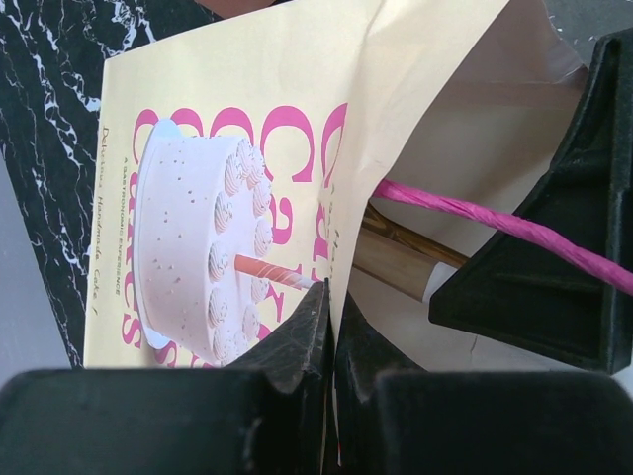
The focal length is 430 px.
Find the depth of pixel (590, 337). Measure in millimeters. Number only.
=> 131
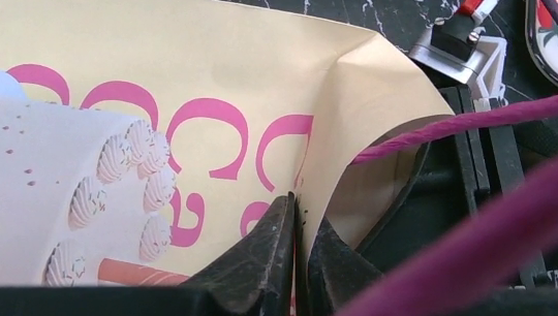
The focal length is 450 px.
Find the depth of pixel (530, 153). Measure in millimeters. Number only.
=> 191
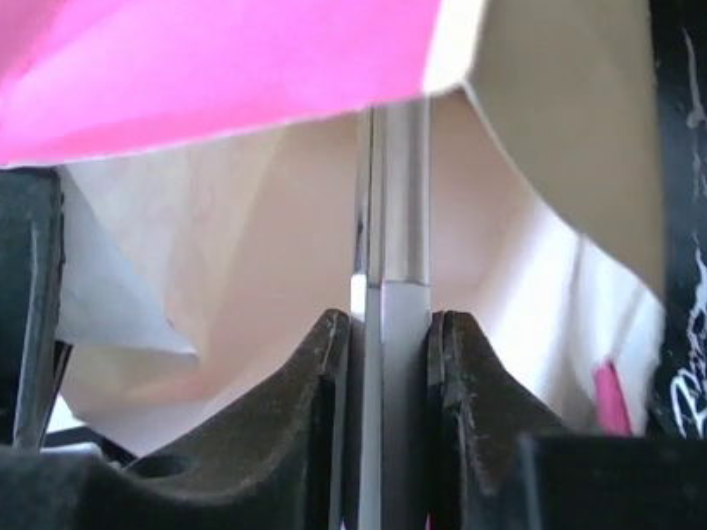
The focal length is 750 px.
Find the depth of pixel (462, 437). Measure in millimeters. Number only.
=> 82
